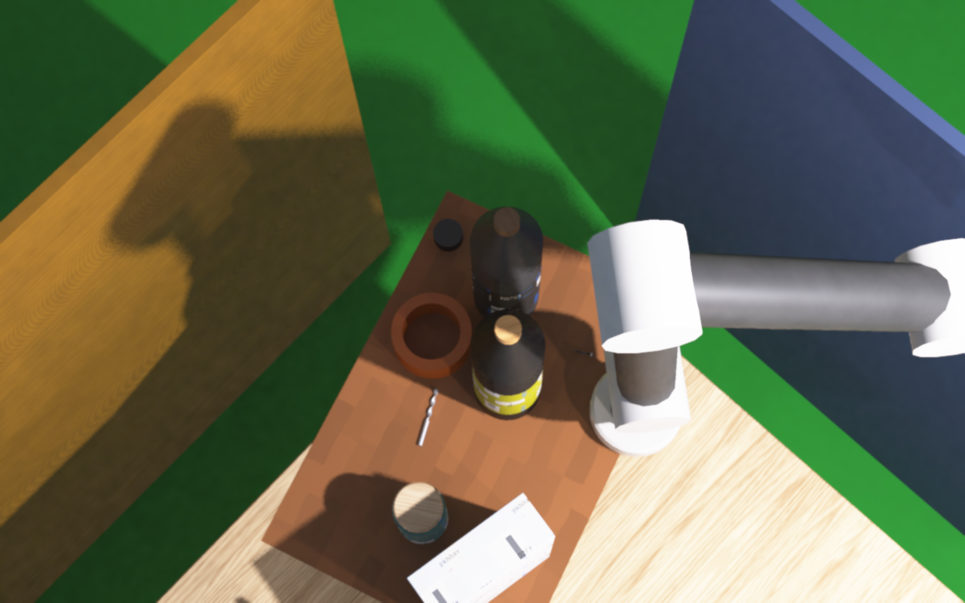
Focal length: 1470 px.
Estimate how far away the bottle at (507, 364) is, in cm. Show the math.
Actual size ≈ 8.2 cm
Edge pixels: (472, 364), (543, 364)
Size in the image = 543 - 472 = 71 px
Distance = focal length × actual size / size in the image = 1470 × 8.2 / 71 = 169.8 cm
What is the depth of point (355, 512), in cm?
190.1
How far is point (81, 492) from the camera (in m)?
2.519
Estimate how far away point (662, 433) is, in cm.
188.8
